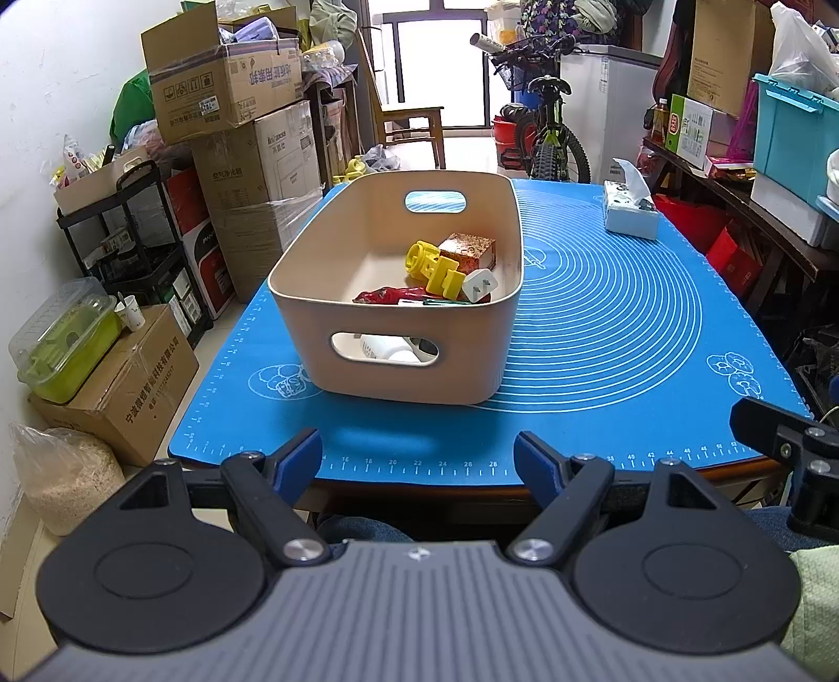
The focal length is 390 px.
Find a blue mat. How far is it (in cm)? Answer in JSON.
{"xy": [603, 336], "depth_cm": 38.9}
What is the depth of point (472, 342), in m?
0.269
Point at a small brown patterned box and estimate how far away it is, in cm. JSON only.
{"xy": [468, 249], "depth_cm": 45.8}
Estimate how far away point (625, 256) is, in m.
0.518
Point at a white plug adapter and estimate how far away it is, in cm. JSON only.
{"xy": [480, 286], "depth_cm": 39.6}
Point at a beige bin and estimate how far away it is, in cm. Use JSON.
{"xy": [398, 294], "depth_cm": 42.1}
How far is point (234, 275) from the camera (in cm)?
120.1
